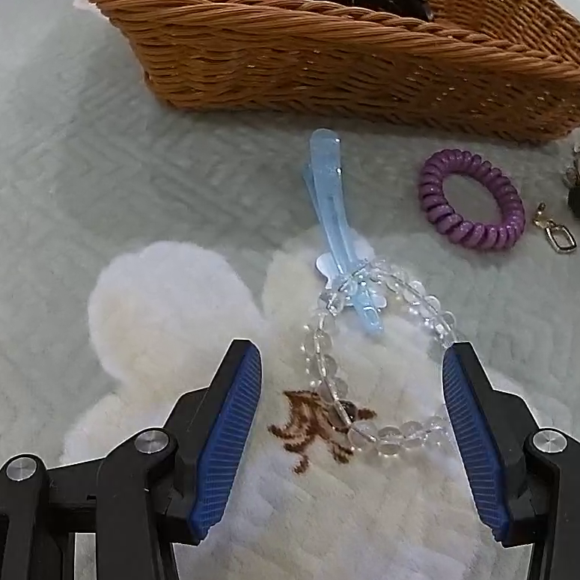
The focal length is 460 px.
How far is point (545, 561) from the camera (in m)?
0.05
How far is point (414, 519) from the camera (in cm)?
10.8
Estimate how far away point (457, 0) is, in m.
0.33
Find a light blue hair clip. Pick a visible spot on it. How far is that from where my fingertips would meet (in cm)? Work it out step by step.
Where the fingertips would meet: at (355, 352), depth ~ 13.1 cm
Light blue hair clip: at (321, 174), depth ~ 16.8 cm
Ahead = object depth - fingertip depth = 16.8 - 13.1 = 3.7 cm
Right of the fingertips ~ -1.2 cm
Down from the fingertips ~ -5.6 cm
Distance = sqrt(ahead**2 + right**2 + down**2) = sqrt(3.7**2 + (-1.2)**2 + (-5.6)**2) = 6.8 cm
